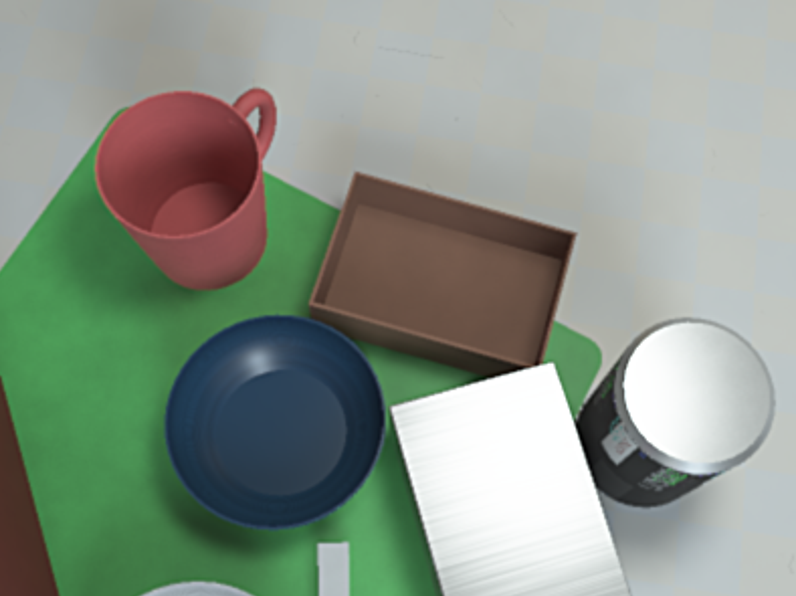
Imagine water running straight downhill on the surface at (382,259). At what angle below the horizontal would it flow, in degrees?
0 degrees
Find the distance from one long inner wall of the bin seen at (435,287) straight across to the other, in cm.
7.9 cm
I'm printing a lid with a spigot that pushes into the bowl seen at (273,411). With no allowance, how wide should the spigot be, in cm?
11.2 cm
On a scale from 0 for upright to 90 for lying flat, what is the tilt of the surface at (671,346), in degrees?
90 degrees
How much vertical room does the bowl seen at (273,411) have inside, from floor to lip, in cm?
3.0 cm
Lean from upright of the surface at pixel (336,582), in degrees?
90 degrees
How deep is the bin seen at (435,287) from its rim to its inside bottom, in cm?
3.7 cm
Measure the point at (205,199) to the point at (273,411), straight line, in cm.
13.7 cm
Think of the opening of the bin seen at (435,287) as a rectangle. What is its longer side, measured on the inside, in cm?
12.5 cm
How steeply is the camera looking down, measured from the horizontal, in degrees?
69 degrees
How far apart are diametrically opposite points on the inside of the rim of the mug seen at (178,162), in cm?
8.0 cm
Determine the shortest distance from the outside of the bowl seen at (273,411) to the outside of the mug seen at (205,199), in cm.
3.3 cm
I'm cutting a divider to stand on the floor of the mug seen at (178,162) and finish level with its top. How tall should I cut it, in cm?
8.6 cm
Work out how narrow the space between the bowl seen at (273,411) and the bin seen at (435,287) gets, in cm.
0.7 cm
